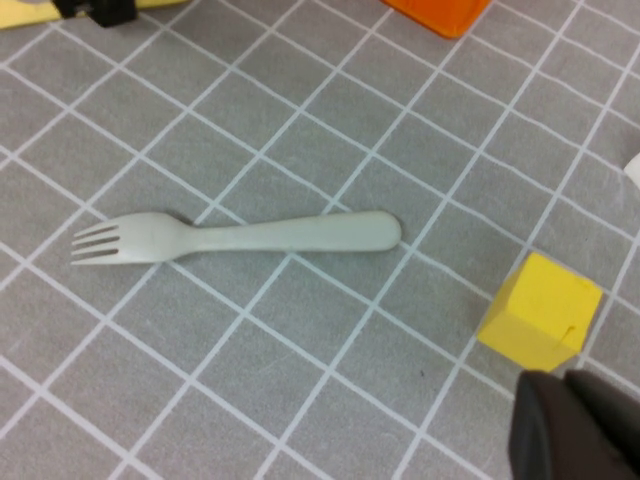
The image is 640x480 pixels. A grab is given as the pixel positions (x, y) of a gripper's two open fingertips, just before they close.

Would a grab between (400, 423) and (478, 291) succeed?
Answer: No

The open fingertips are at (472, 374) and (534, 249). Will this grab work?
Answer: Yes

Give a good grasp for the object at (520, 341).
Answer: [[472, 289], [583, 355]]

